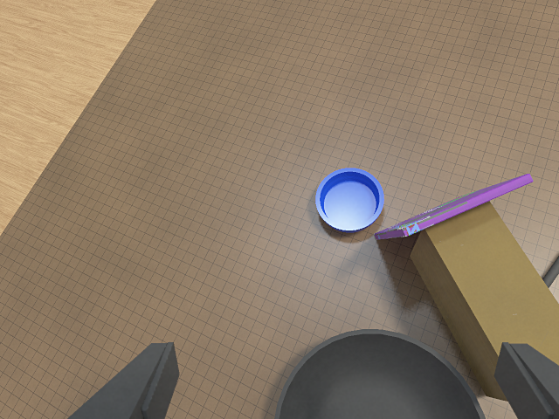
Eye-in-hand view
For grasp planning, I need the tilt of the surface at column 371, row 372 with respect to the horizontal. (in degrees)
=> approx. 22°
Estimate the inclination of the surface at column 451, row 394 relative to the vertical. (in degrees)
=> approx. 41°
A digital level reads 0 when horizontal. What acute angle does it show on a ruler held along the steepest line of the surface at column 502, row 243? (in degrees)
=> approx. 0°
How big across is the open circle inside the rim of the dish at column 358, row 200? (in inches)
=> approx. 1.8 inches
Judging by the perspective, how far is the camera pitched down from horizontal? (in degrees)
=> approx. 67°
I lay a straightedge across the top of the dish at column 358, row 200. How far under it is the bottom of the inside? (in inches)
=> approx. 0.5 inches
